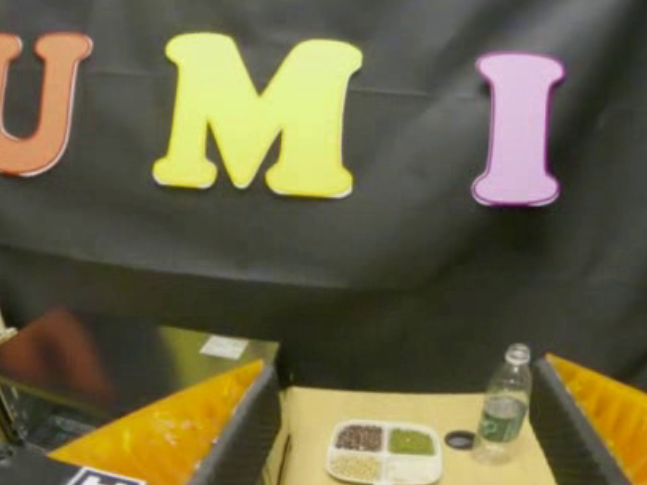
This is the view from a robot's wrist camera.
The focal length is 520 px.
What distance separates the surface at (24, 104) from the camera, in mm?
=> Roughly 795 millimetres from the viewpoint.
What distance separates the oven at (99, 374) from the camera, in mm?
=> Roughly 527 millimetres from the viewpoint.
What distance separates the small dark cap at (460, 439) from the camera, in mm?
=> Roughly 711 millimetres from the viewpoint.
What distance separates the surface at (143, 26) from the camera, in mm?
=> Roughly 778 millimetres from the viewpoint.
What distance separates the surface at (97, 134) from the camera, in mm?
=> Roughly 817 millimetres from the viewpoint.
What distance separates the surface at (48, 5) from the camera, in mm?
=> Roughly 751 millimetres from the viewpoint.
